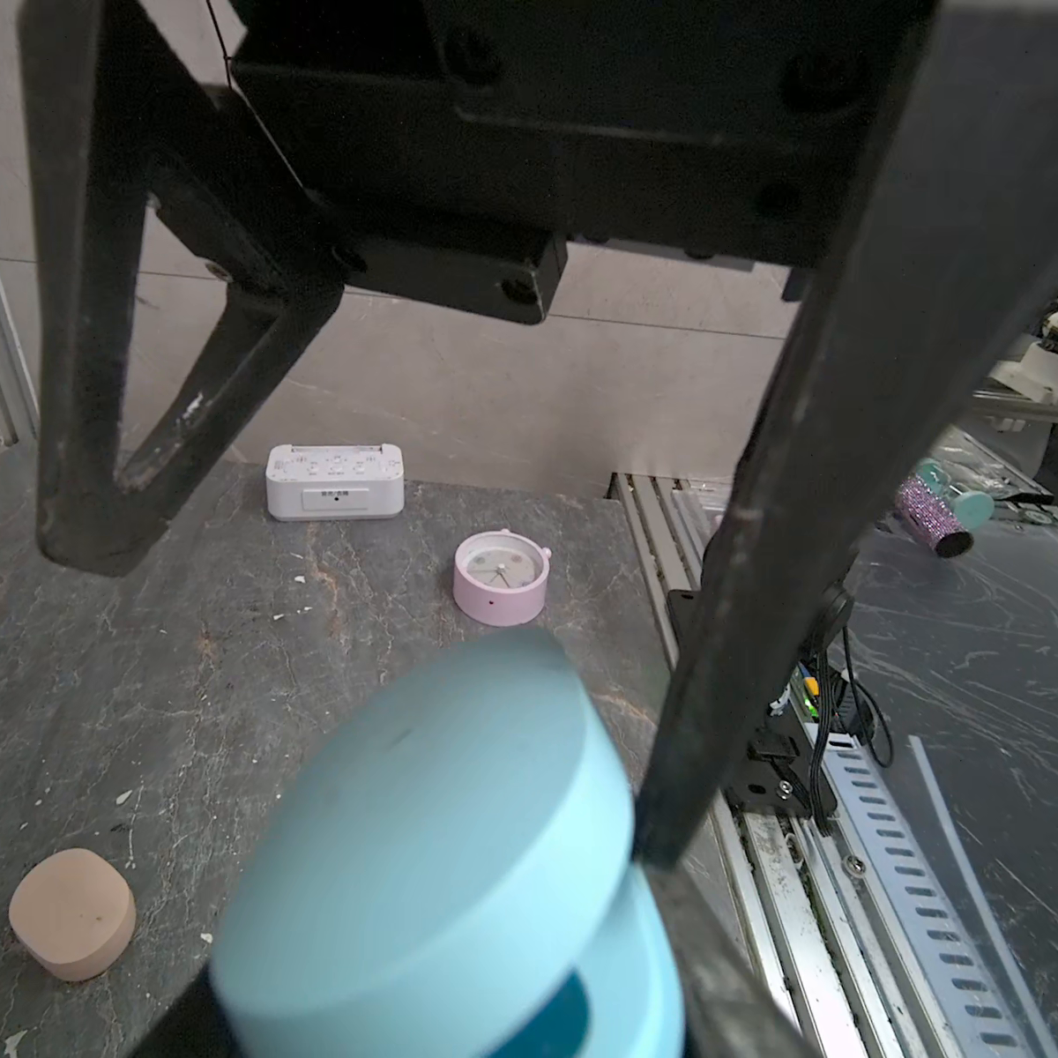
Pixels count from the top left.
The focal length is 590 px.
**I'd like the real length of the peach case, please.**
about 2.4 in

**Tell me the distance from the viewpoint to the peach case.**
about 11.3 in

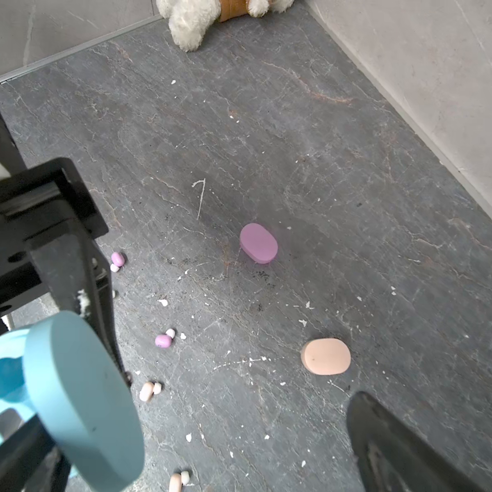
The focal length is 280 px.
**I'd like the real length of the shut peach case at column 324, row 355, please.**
about 2.5 in

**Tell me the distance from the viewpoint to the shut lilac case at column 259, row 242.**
about 15.5 in

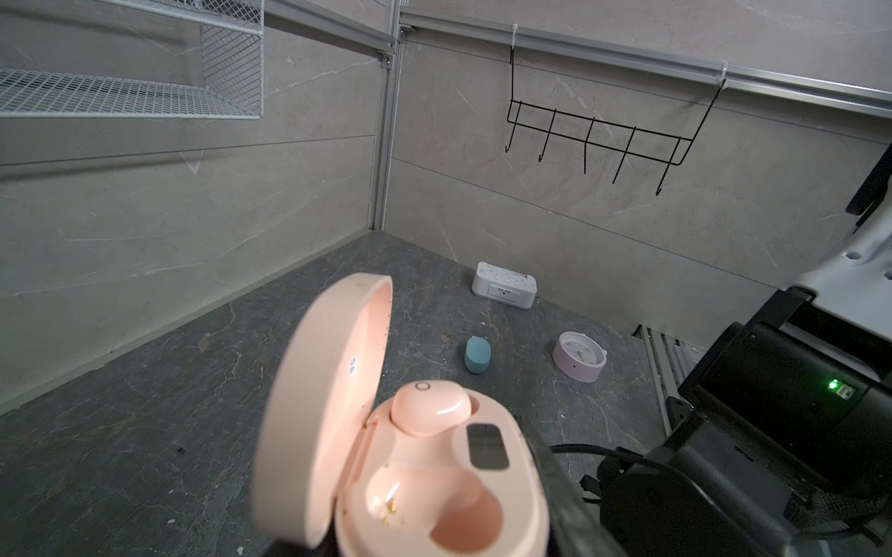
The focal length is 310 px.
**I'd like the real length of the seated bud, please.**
about 0.8 in

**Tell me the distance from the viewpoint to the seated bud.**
about 3.1 in

